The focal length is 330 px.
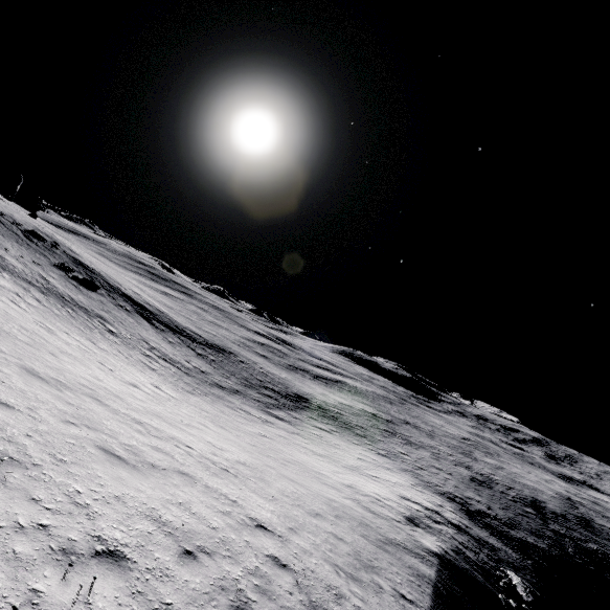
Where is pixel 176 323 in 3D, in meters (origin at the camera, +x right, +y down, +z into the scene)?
(-18.04, 2.73, 46.72)

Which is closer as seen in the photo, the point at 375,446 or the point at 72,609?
the point at 72,609

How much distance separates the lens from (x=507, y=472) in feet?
177

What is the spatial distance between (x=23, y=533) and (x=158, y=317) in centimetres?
4310

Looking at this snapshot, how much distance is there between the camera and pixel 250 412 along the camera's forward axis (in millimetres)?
27957

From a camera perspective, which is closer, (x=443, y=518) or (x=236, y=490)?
(x=236, y=490)

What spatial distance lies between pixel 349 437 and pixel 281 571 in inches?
1222

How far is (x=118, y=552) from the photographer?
14.2 feet

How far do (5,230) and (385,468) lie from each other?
40.6 m

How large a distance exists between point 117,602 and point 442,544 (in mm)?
18298

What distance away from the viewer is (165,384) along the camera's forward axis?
2179cm

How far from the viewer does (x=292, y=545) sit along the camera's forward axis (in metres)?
7.81

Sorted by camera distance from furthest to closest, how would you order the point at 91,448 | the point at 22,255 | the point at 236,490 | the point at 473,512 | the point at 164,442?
1. the point at 473,512
2. the point at 22,255
3. the point at 164,442
4. the point at 236,490
5. the point at 91,448

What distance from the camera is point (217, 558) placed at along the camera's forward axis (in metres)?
5.58

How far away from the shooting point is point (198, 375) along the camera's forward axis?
1237 inches

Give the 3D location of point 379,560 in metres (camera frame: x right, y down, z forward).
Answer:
(2.28, 7.89, 10.46)

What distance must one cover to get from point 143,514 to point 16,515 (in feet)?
6.40

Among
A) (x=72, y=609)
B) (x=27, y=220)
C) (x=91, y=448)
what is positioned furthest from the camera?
(x=27, y=220)

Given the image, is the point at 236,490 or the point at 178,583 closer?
the point at 178,583

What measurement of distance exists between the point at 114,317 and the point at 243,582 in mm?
31641

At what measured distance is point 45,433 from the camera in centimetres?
617

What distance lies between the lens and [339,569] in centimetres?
821

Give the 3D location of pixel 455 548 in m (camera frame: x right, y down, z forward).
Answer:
(8.06, 13.12, 18.22)
